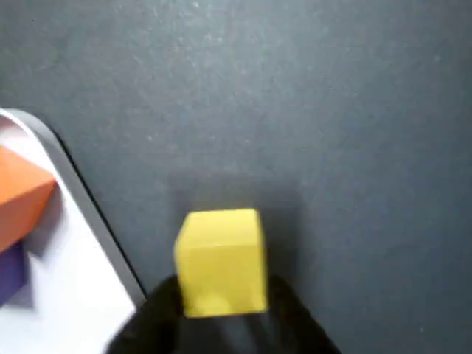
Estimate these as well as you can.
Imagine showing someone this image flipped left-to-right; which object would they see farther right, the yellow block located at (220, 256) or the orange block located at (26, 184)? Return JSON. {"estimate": "the orange block"}
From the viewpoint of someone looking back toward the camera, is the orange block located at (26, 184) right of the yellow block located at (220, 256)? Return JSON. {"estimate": "yes"}
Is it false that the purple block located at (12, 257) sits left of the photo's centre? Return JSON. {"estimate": "no"}
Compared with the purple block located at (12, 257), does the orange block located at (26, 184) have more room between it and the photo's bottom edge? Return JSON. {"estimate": "yes"}
